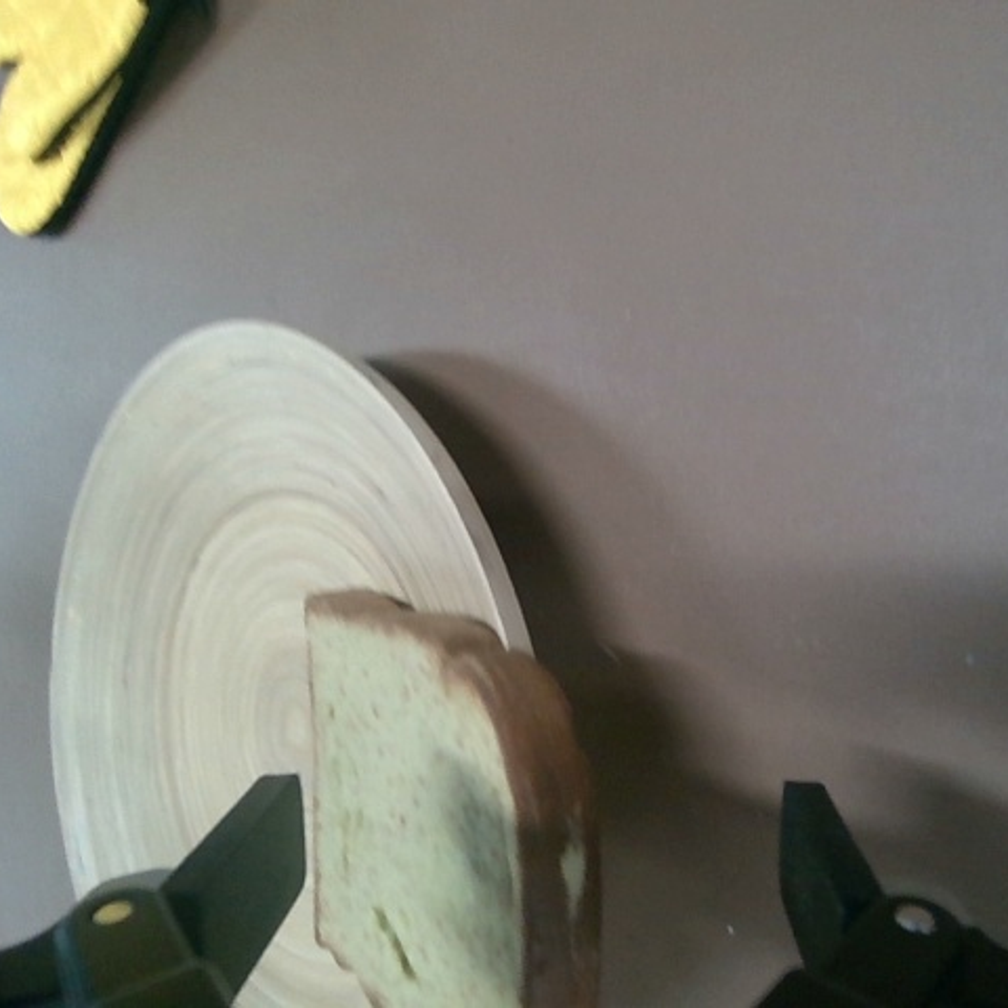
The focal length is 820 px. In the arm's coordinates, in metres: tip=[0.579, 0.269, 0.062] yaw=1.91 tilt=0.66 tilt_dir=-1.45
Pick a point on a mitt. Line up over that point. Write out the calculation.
Mitt: pixel (53, 95)
Where the gripper would land: (550, 803)
Gap right in the picture ≈ -0.352 m
Gap up in the picture ≈ 0.277 m
Picture right, in the arm's axes = (cos(yaw), sin(yaw)) = (cos(1.91), sin(1.91)) = (-0.333, 0.943)
Picture up, in the arm's axes = (-sin(yaw), cos(yaw)) = (-0.943, -0.333)
Move = gap right × picture right + gap up × picture up = -0.352 × (-0.333, 0.943) + 0.277 × (-0.943, -0.333) = (-0.144, -0.424) m
Target = tip + move = (0.579, 0.269) + (-0.144, -0.424) = (0.435, -0.155) m
Distance to move = √((-0.144)² + (-0.424)²) = 0.448 m
Lined up already (within 0.02 m)? 0.448 ≥ 0.02, so no
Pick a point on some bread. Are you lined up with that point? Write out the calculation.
Bread: pixel (433, 822)
Where the gripper would land: (550, 803)
Gap right in the picture ≈ -0.041 m
Gap up in the picture ≈ -0.013 m
Picture right, in the arm's axes = (cos(yaw), sin(yaw)) = (cos(1.91), sin(1.91)) = (-0.333, 0.943)
Picture up, in the arm's axes = (-sin(yaw), cos(yaw)) = (-0.943, -0.333)
Move = gap right × picture right + gap up × picture up = -0.041 × (-0.333, 0.943) + (-0.013) × (-0.943, -0.333) = (0.026, -0.034) m
Target = tip + move = (0.579, 0.269) + (0.026, -0.034) = (0.605, 0.235) m
Distance to move = √(0.026² + (-0.034)²) = 0.043 m
Lined up (within 0.02 m)? 0.043 ≥ 0.02, so no
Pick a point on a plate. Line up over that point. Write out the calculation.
Plate: pixel (223, 547)
Where the gripper would land: (550, 803)
Gap right in the picture ≈ -0.213 m
Gap up in the picture ≈ 0.050 m
Picture right, in the arm's axes = (cos(yaw), sin(yaw)) = (cos(1.91), sin(1.91)) = (-0.333, 0.943)
Picture up, in the arm's axes = (-sin(yaw), cos(yaw)) = (-0.943, -0.333)
Move = gap right × picture right + gap up × picture up = -0.213 × (-0.333, 0.943) + 0.050 × (-0.943, -0.333) = (0.024, -0.218) m
Target = tip + move = (0.579, 0.269) + (0.024, -0.218) = (0.603, 0.051) m
Distance to move = √(0.024² + (-0.218)²) = 0.219 m
Lined up already (within 0.02 m)? 0.219 ≥ 0.02, so no
